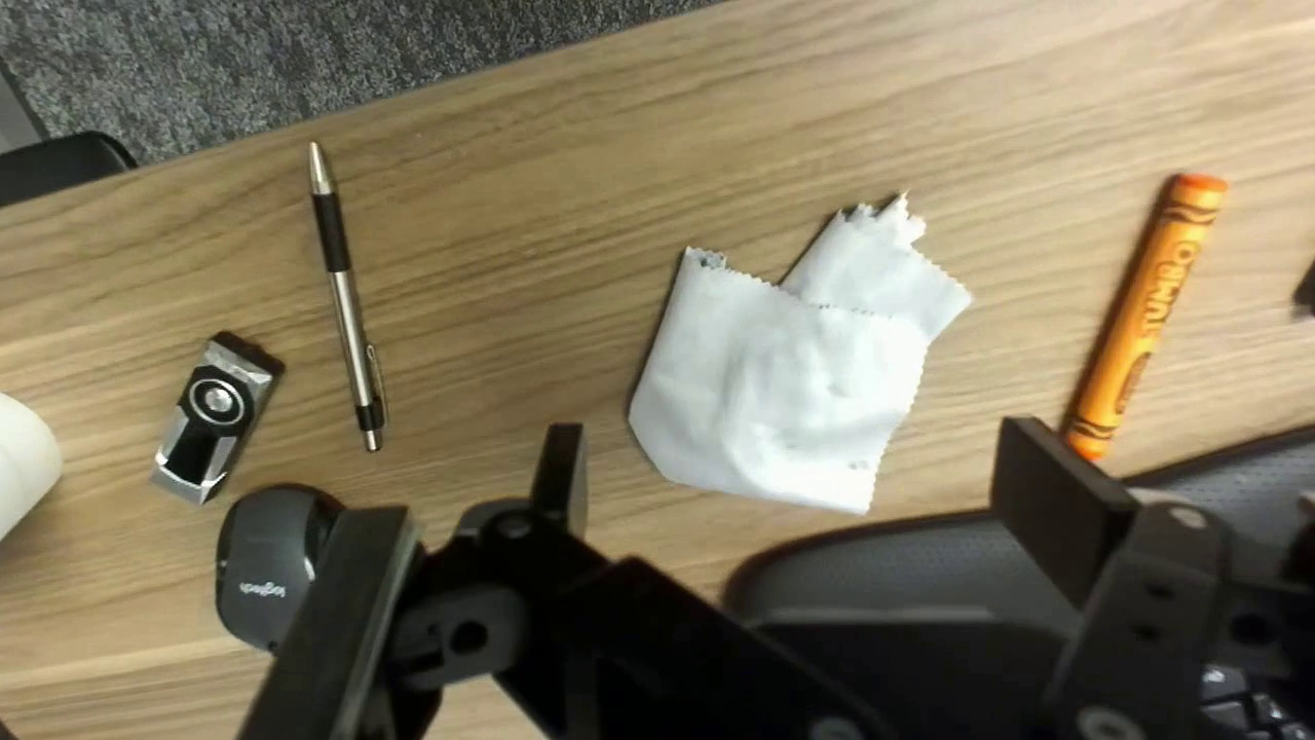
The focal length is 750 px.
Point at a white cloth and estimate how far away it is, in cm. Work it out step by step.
Location: (783, 371)
Edges: (749, 495), (850, 211)
Span in the image = √((850 - 749)² + (495 - 211)²) = 301 px
Actual span ≈ 12.2 cm
Distance from the camera = focal length × actual span / span in the image = 750 × 12.2 / 301 = 30.4 cm
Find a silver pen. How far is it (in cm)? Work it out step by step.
Location: (358, 350)
Edges: (317, 143), (379, 448)
Span in the image = √((379 - 317)² + (448 - 143)²) = 311 px
Actual span ≈ 12.7 cm
Distance from the camera = focal length × actual span / span in the image = 750 × 12.7 / 311 = 30.6 cm
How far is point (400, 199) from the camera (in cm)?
28.6
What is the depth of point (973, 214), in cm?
27.6
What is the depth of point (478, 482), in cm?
34.1
